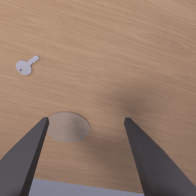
the key at 26,65–the coaster at 67,127 distance - 15 cm.
the key at 26,65 camera depth - 19 cm.
larger camera distance the spot at pixel 92,2 or the spot at pixel 19,135 - The spot at pixel 19,135.
